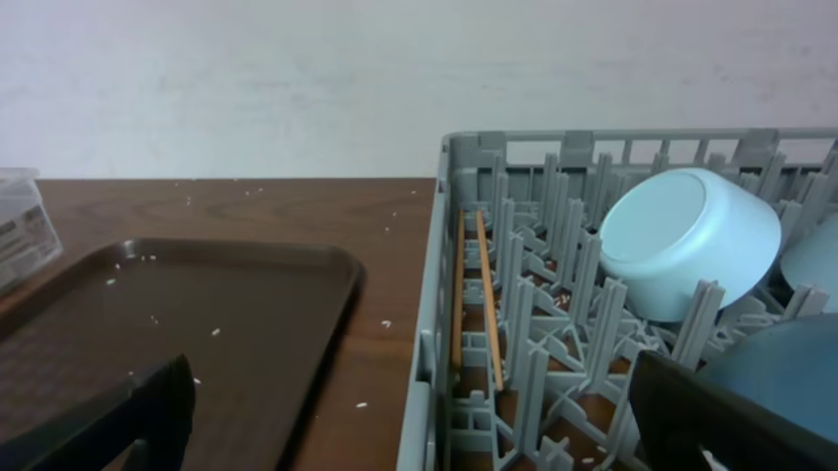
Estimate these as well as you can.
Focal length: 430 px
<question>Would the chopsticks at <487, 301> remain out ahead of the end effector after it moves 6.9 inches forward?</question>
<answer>Yes.</answer>
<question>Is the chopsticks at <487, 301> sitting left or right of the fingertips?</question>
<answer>Right.</answer>
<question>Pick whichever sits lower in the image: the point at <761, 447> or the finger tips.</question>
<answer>The point at <761, 447>.</answer>
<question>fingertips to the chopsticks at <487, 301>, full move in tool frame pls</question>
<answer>Right by 2.3 inches / down by 5.0 inches / forward by 8.9 inches.</answer>
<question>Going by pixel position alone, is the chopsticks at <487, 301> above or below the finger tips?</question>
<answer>Above.</answer>
